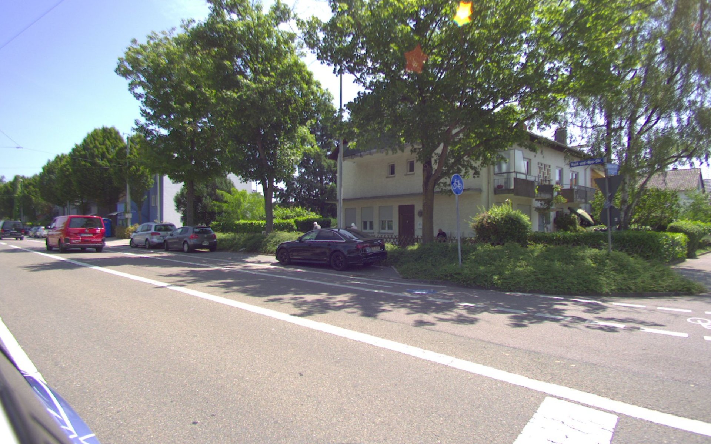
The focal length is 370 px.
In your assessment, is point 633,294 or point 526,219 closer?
point 633,294

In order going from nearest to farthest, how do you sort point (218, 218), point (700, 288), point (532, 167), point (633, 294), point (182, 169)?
1. point (633, 294)
2. point (700, 288)
3. point (532, 167)
4. point (182, 169)
5. point (218, 218)

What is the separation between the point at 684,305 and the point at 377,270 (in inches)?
312

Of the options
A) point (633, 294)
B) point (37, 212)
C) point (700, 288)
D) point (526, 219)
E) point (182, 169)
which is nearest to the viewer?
point (633, 294)

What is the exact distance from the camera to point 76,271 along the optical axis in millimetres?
11710

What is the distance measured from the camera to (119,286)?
861 centimetres

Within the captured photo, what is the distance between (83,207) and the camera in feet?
179

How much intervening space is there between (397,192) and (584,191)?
13.3 meters

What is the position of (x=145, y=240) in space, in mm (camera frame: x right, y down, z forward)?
(-13454, 1284, 24341)

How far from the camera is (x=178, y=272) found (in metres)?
11.6

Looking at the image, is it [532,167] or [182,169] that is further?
[182,169]

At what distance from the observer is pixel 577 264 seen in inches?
400

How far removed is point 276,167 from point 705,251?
84.8 ft

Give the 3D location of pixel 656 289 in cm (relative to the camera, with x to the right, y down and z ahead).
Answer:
(727, 159, 878)

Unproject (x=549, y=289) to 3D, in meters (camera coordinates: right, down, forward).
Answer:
(4.79, 1.62, 8.88)

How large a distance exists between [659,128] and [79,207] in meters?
66.0

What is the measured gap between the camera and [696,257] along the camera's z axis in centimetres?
1920

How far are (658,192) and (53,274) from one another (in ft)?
82.0

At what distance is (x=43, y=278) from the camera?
10256 mm

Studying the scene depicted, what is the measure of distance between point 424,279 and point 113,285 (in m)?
7.99

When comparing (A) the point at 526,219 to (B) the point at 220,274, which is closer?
(B) the point at 220,274

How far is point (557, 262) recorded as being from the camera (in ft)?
33.3

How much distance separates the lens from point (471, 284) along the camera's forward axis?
9674mm
